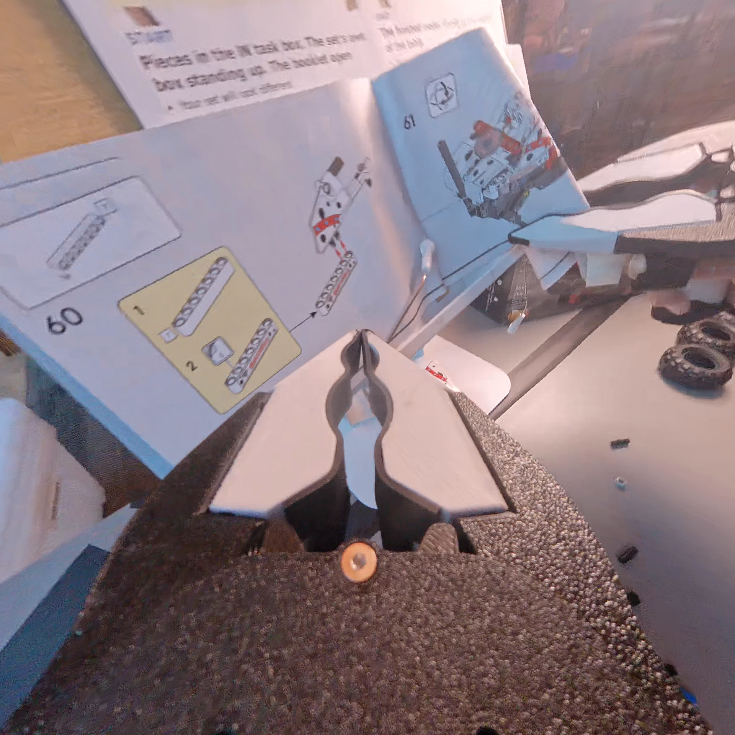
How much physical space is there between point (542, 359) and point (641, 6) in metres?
0.494

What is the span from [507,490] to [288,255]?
12.6 cm

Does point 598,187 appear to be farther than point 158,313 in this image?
Yes

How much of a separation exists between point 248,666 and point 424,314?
0.182m

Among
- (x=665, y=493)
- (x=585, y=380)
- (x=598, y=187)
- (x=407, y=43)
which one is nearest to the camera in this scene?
(x=407, y=43)

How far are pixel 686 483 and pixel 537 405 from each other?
13.0 cm

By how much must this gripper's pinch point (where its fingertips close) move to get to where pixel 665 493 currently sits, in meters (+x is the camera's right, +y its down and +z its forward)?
(0.256, 0.123, 0.112)

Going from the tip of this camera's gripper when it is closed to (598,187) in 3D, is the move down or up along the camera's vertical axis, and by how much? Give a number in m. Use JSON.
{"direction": "up", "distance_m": 0.103}

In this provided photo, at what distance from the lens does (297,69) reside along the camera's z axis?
14.4cm

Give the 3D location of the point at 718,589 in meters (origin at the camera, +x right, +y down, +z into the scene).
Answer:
(0.249, 0.158, 0.219)

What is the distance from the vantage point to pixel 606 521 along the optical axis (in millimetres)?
255

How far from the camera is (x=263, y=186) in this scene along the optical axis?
0.432ft

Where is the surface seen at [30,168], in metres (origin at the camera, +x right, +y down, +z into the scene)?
(-0.106, -0.063, 0.097)

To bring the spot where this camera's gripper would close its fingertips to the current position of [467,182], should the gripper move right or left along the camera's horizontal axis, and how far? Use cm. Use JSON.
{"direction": "right", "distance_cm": 6.5}

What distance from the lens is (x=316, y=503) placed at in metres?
0.068

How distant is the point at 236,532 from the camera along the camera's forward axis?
0.060m

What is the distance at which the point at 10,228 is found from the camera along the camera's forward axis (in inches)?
3.80

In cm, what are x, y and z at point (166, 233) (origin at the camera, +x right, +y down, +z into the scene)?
(-7.6, -5.1, 11.7)

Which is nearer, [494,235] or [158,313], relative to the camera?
[158,313]

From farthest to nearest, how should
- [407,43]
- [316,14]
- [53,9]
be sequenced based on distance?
[407,43] > [316,14] > [53,9]

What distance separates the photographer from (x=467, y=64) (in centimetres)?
16.6

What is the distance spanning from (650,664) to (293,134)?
0.624 ft

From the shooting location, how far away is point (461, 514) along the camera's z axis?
2.52 inches

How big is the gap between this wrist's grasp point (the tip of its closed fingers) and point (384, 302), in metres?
0.032

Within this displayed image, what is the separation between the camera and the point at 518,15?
22.81 inches

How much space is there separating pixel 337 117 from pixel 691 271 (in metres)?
0.213

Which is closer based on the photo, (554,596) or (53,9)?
(554,596)
